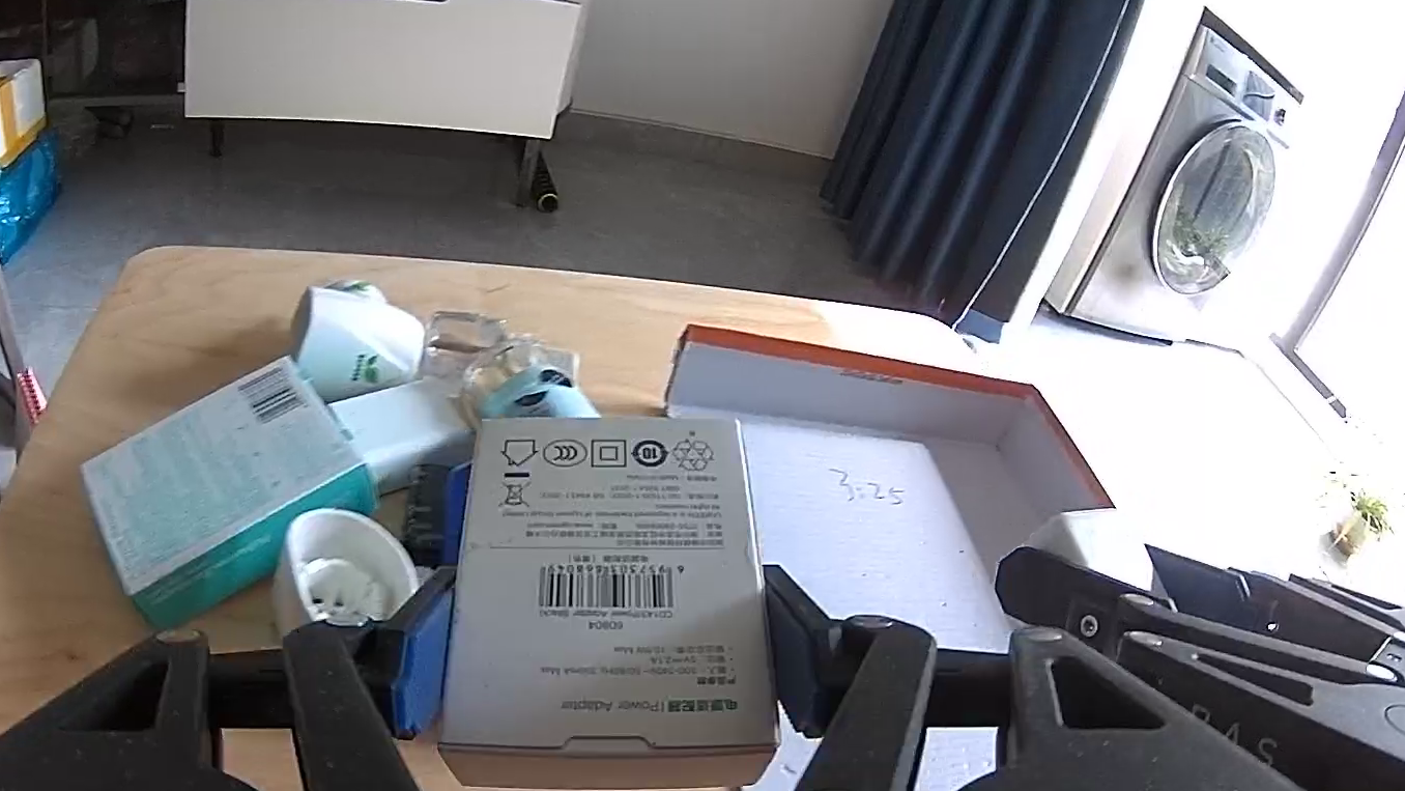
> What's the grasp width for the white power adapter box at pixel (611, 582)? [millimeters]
51 mm
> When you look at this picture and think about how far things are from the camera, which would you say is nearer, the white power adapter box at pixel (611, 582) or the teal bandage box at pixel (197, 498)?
the white power adapter box
